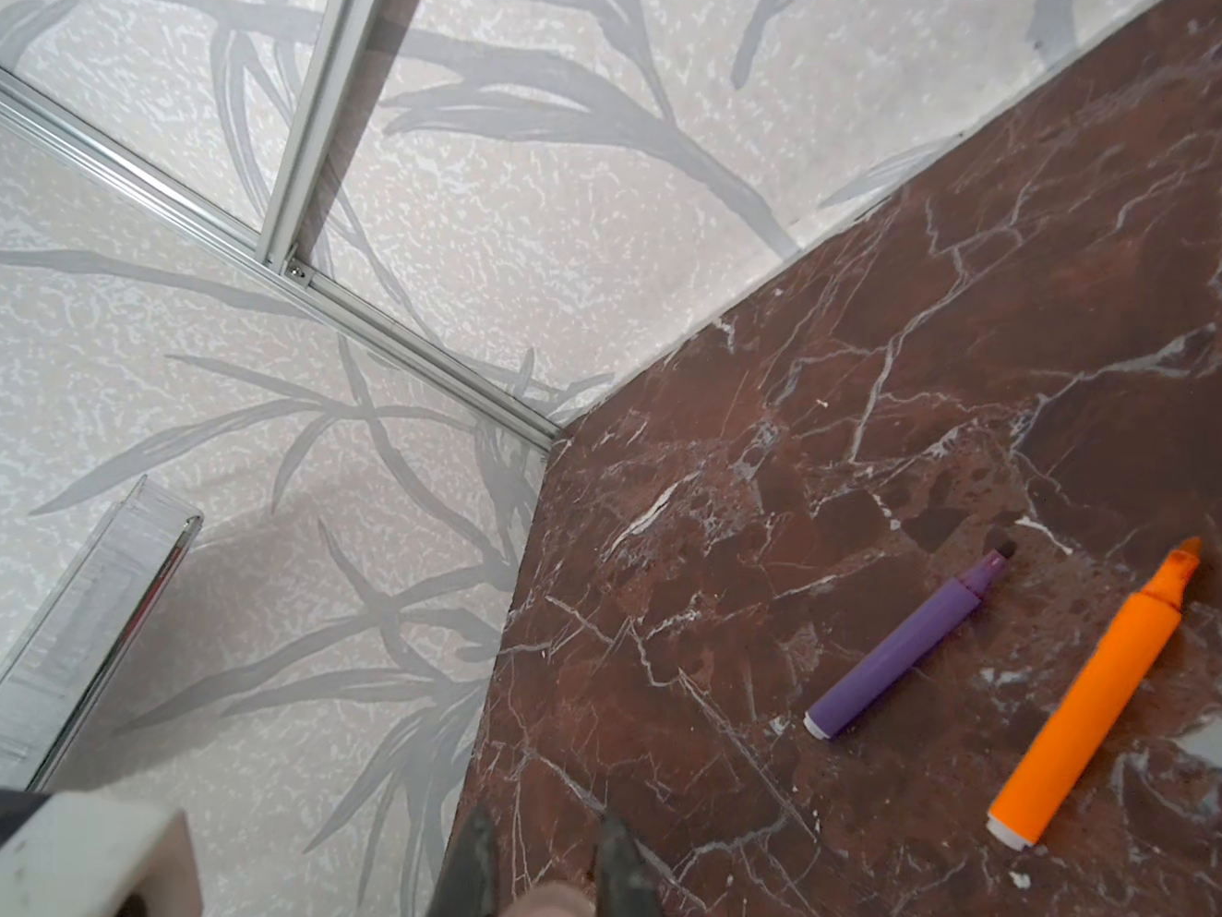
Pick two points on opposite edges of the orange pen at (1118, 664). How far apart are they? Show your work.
True size ≈ 12.4 cm
Edges: (1002, 842), (1199, 540)
Size in pixels = √((1199 - 1002)² + (842 - 540)²) = 361 px
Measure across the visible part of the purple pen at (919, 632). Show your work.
True size ≈ 12.2 cm
Edges: (811, 732), (1014, 546)
Size in pixels = √((1014 - 811)² + (732 - 546)²) = 275 px
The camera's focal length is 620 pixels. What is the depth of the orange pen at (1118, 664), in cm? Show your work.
Distance = focal length · true size / size in pixels = 620 · 12.4 / 361 = 21.3 cm
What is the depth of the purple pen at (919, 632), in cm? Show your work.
Distance = focal length · true size / size in pixels = 620 · 12.2 / 275 = 27.5 cm
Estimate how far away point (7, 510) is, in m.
0.544
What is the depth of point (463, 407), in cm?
82.1
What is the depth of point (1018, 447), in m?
0.299
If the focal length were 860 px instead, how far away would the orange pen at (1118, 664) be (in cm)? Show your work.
Distance = focal length · true size / size in pixels = 860 · 12.4 / 361 = 29.5 cm
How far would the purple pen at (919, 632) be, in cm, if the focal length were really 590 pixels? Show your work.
Distance = focal length · true size / size in pixels = 590 · 12.2 / 275 = 26.2 cm
